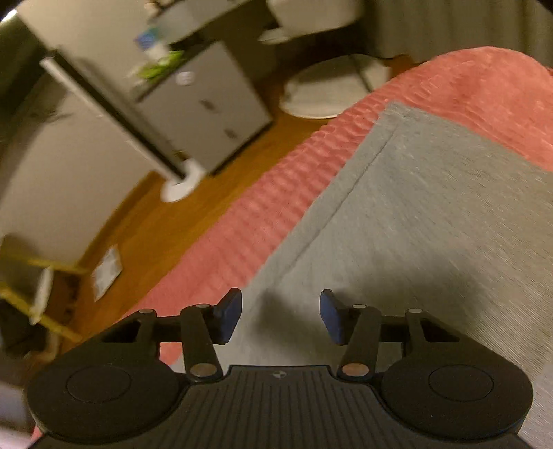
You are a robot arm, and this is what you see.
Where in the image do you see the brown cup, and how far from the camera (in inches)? There isn't a brown cup in this view.
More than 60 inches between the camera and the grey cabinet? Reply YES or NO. NO
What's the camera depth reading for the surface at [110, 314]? 45.0 inches
